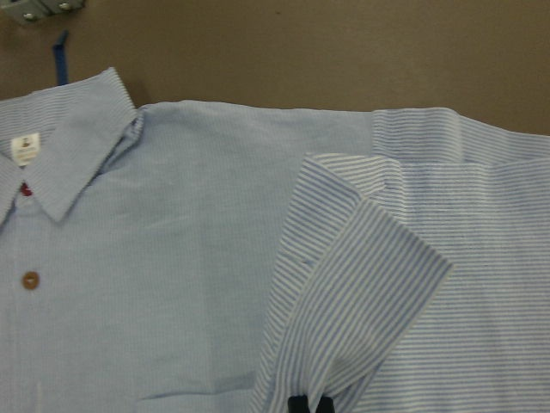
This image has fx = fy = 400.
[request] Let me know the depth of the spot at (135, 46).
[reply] 32.4 cm
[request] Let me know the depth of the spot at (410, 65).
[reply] 28.1 cm
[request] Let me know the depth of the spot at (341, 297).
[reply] 15.9 cm
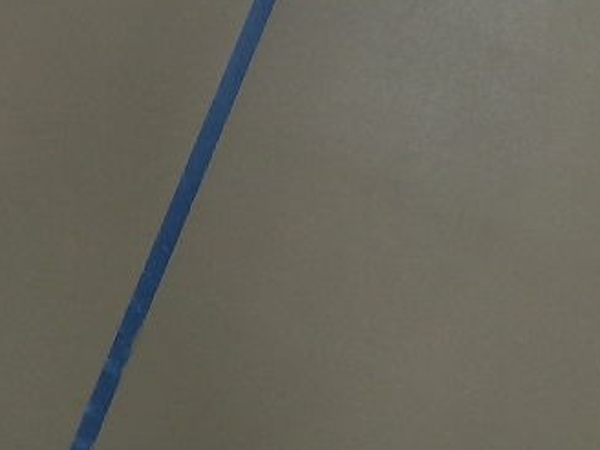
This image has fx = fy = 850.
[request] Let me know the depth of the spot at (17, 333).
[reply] 39.0 cm
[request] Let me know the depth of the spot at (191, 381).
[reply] 39.2 cm
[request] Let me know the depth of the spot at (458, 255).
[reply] 40.7 cm
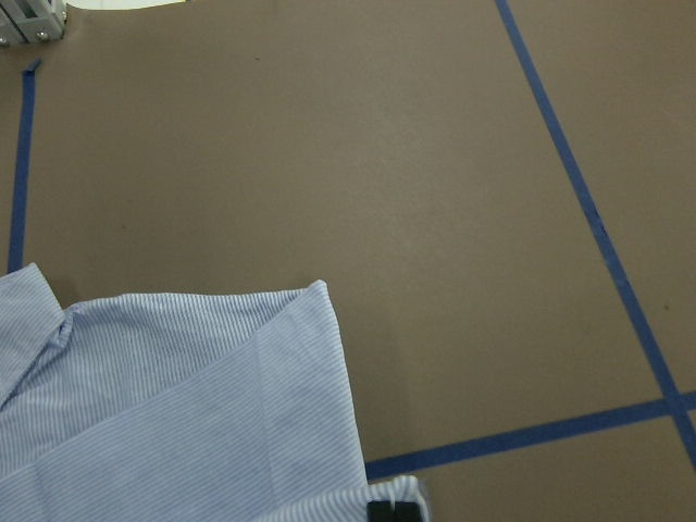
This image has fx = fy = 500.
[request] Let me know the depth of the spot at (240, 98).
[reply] 39.7 cm
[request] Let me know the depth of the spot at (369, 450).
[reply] 29.0 cm
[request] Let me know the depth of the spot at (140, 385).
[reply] 30.6 cm
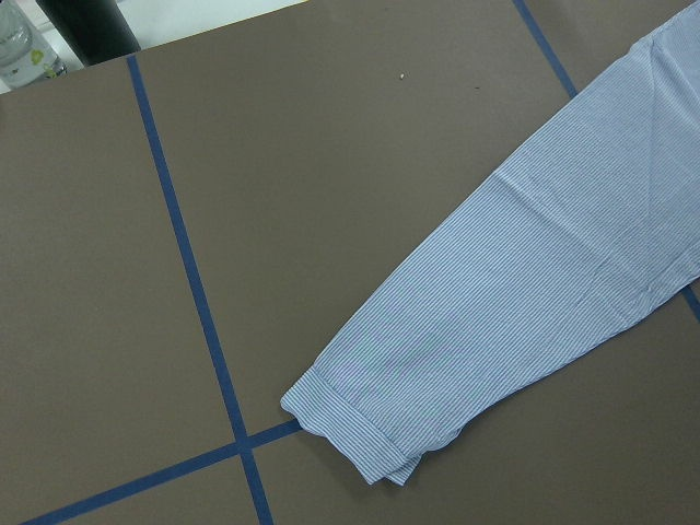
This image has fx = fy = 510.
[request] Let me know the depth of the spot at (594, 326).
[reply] 43.4 cm
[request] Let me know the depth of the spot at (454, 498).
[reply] 39.7 cm
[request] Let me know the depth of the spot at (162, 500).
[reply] 39.7 cm
